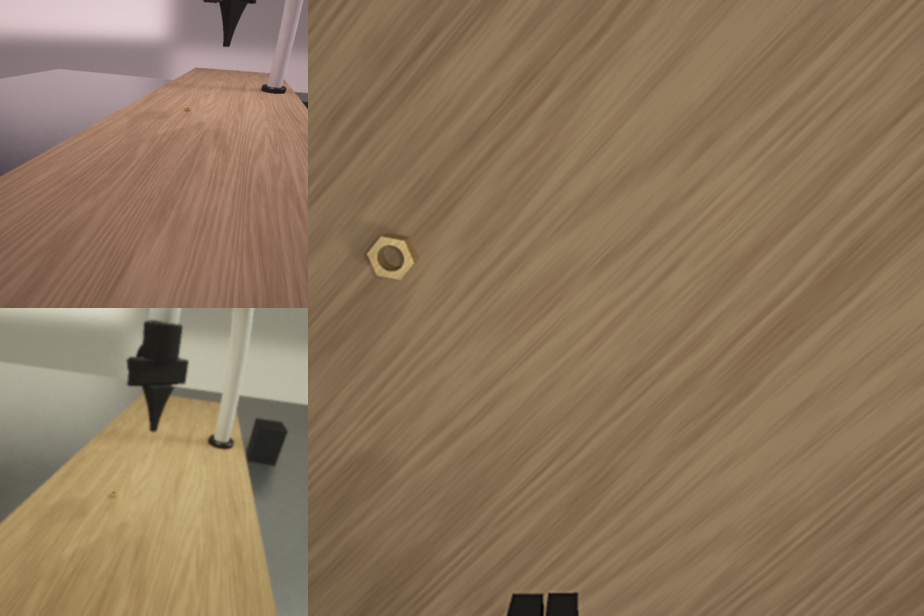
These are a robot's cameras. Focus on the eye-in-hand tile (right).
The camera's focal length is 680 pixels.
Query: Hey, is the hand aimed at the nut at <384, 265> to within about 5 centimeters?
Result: No.
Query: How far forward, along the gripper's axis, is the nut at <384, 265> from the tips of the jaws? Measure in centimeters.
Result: About 16.3 centimeters along the axis.
